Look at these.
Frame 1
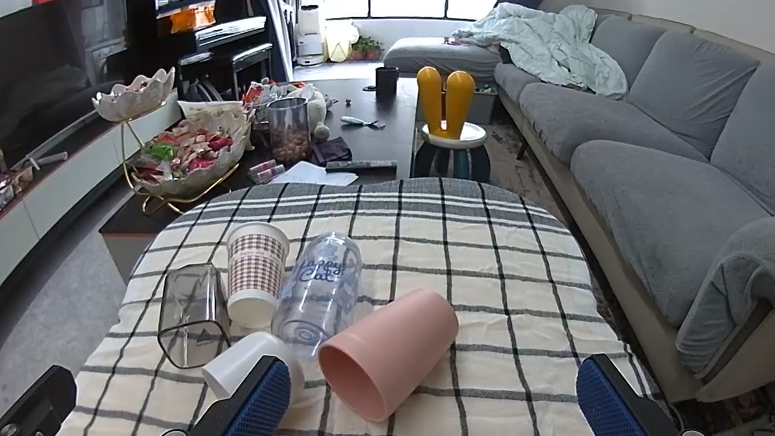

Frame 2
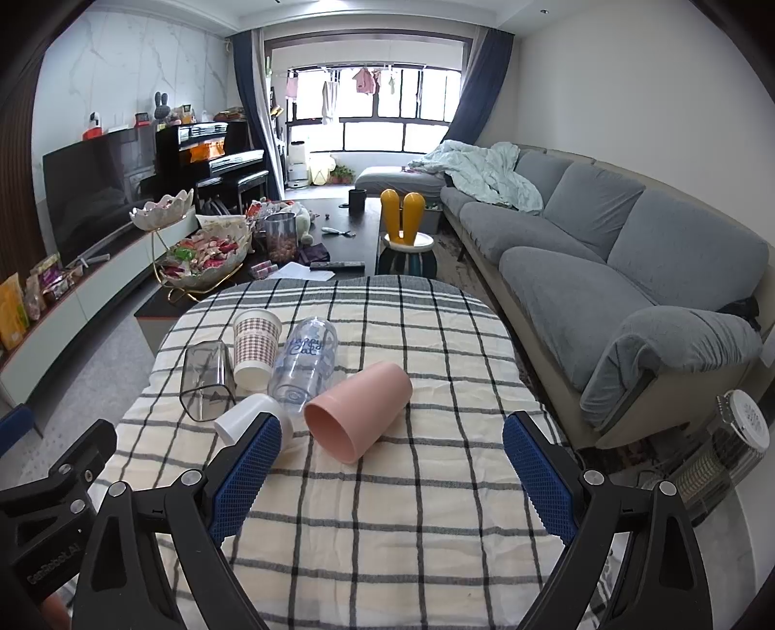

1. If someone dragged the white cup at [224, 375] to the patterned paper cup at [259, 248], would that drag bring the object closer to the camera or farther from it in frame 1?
farther
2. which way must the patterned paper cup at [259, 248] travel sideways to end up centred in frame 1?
right
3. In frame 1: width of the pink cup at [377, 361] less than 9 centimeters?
yes
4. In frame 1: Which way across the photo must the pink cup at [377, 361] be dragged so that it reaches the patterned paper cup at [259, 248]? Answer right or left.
left
